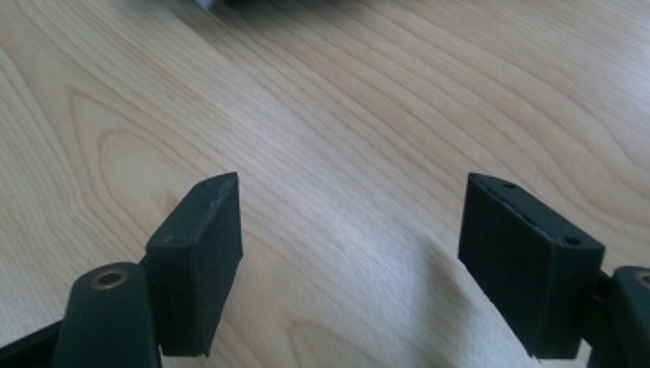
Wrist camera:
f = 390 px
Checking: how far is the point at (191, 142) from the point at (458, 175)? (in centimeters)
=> roughly 9.5cm
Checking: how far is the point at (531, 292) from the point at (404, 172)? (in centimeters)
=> roughly 6.7cm
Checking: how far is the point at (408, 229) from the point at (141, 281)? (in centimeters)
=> roughly 8.3cm
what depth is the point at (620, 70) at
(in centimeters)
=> The depth is 15.6cm.
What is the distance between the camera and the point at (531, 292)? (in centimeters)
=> The point at (531, 292) sits about 7.2cm away.
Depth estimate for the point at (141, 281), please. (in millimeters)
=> 63mm, roughly.
